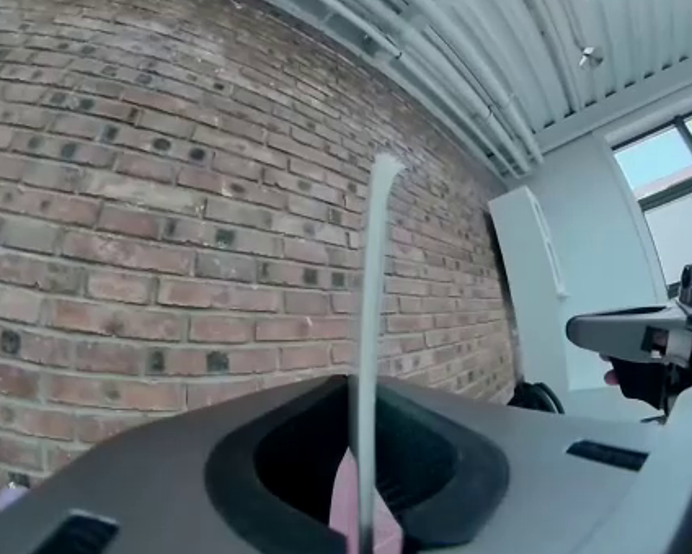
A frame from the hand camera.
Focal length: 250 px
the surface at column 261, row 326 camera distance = 473 mm
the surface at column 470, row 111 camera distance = 1384 mm
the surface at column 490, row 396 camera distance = 976 mm
